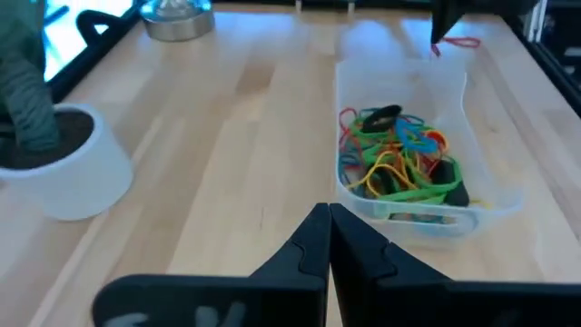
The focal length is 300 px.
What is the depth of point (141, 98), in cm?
41.5
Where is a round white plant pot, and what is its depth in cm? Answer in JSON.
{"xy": [77, 185], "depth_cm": 26.3}
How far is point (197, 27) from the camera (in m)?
0.521
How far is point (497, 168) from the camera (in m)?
0.332
